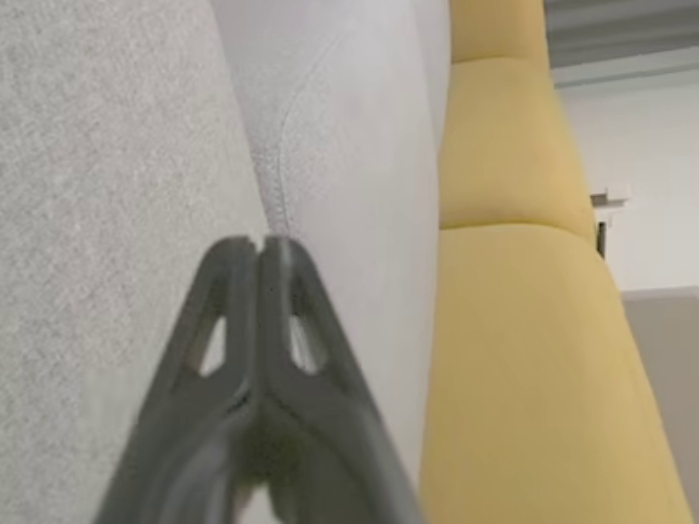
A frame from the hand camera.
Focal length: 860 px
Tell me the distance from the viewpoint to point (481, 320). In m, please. 1.455 m
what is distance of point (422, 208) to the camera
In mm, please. 1206 mm
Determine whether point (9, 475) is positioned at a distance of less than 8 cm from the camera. no
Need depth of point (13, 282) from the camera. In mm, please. 191 mm
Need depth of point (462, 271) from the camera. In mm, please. 1606 mm
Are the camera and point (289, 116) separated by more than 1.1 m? no
